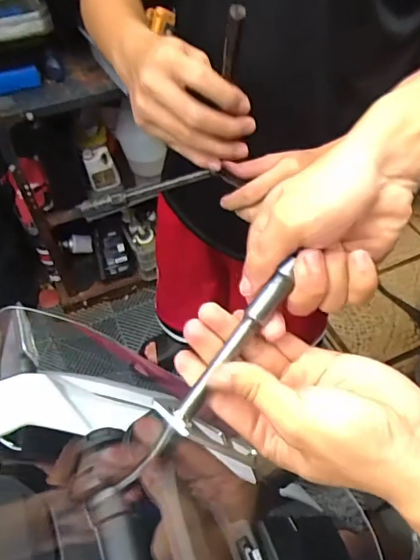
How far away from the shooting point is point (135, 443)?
31.7 cm

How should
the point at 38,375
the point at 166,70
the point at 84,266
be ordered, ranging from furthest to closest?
the point at 84,266 > the point at 38,375 > the point at 166,70

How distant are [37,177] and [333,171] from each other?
1466 mm

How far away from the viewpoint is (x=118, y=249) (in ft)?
5.45

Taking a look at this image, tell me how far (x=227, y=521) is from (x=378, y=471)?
0.16 metres

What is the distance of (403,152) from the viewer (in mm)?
275

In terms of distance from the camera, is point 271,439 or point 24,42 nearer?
point 271,439

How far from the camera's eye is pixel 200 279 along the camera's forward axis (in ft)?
3.17

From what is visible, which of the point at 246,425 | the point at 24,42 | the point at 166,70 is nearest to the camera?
the point at 246,425

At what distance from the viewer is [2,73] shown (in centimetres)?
108.8

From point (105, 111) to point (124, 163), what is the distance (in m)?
0.17

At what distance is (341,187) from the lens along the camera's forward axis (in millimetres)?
269

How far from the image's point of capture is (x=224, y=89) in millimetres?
353

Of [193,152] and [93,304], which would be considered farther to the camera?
[93,304]

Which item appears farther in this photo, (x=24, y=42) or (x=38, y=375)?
(x=24, y=42)

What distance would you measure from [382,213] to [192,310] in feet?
2.45

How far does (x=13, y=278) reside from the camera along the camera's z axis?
1549 mm

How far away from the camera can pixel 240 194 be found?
0.44 meters

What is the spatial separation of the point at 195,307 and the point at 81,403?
583 millimetres

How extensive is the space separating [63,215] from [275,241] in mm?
1226

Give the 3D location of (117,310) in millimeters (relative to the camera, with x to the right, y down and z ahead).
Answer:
(-331, 107, 1689)

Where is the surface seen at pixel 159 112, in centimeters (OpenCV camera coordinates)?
(-4.3, -14.4, 39.3)

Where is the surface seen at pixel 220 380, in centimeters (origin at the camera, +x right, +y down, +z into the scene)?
(0.7, 6.0, 28.4)
